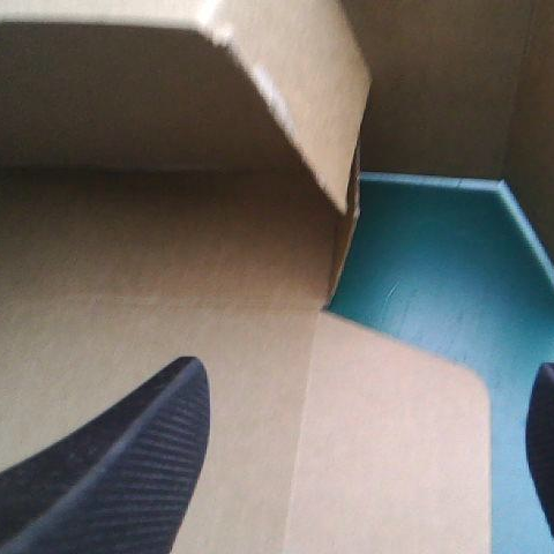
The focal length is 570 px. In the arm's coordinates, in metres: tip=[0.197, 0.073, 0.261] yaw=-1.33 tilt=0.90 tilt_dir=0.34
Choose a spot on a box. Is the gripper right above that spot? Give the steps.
Box: pixel (321, 410)
Spot straight below the gripper: (405, 506)
Error right in the image: about -0.042 m
Error up in the image: about 0.044 m
Image right, in the arm's axes = (cos(yaw), sin(yaw)) = (cos(-1.33), sin(-1.33)) = (0.238, -0.971)
Image up, in the arm's axes = (-sin(yaw), cos(yaw)) = (0.971, 0.238)
Move = error right * image right + error up * image up = -0.042 * (0.238, -0.971) + 0.044 * (0.971, 0.238) = (0.033, 0.051) m
Goal = tip + move = (0.197, 0.073) + (0.033, 0.051) = (0.230, 0.124) m
Distance to move = sqrt(0.033^2 + 0.051^2) = 0.061 m
Lined up (within 0.02 m)? 0.061 >= 0.02, so no
